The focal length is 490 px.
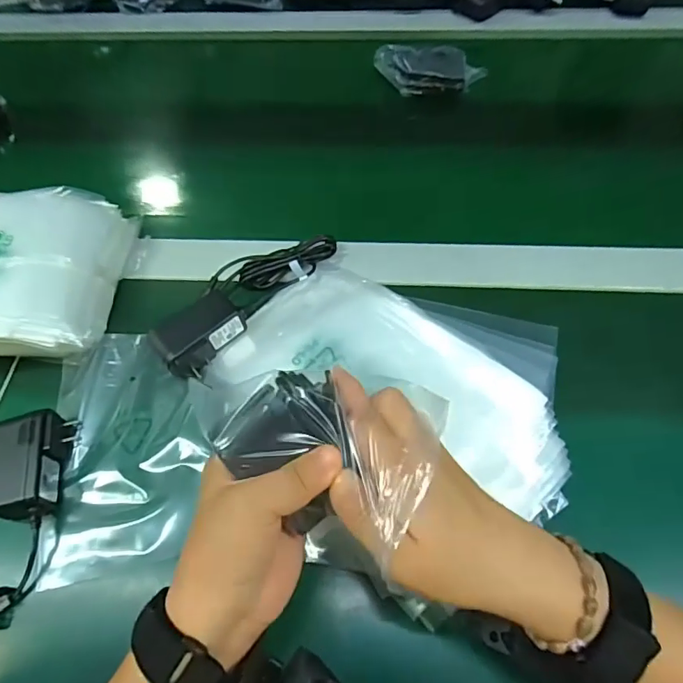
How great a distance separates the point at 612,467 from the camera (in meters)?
0.460

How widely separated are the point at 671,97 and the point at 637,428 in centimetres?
86.2

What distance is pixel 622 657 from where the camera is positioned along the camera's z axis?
216 mm

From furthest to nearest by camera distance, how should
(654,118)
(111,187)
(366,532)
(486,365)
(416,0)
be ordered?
(111,187) → (654,118) → (416,0) → (486,365) → (366,532)

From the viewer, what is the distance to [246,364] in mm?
401

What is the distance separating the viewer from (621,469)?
453 millimetres

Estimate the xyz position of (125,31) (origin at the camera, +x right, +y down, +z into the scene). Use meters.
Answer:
(-0.331, -0.473, 0.748)

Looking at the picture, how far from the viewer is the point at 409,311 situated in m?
0.403

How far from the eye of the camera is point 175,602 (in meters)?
0.228

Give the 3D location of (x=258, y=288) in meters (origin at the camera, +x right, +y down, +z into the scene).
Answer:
(-0.076, -0.048, 0.450)

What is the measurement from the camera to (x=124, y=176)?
1165mm

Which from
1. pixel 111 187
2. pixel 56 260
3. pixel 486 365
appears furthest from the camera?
pixel 111 187

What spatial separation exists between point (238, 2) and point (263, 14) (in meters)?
0.040

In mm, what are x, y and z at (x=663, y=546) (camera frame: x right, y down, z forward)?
(273, 173, 415)

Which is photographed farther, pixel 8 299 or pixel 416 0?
pixel 416 0

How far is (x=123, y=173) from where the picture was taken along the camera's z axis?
1160 mm

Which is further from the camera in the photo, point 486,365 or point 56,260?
point 56,260

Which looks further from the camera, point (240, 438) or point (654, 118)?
point (654, 118)

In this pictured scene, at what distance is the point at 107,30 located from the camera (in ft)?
2.464

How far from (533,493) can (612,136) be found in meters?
1.087

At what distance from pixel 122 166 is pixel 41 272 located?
2.821 ft

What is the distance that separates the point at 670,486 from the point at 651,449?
33 millimetres

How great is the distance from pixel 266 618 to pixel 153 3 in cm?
85.8
